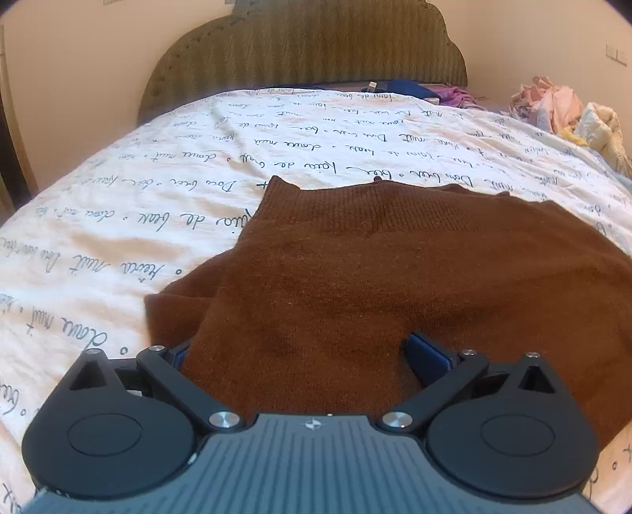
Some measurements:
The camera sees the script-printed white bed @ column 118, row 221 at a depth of 9.1 inches.
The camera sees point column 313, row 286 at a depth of 6.6 inches.
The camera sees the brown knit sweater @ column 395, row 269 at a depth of 7.3 inches.
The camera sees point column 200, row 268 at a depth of 7.1 inches.
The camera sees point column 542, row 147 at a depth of 17.3 inches.
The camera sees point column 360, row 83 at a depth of 45.7 inches.
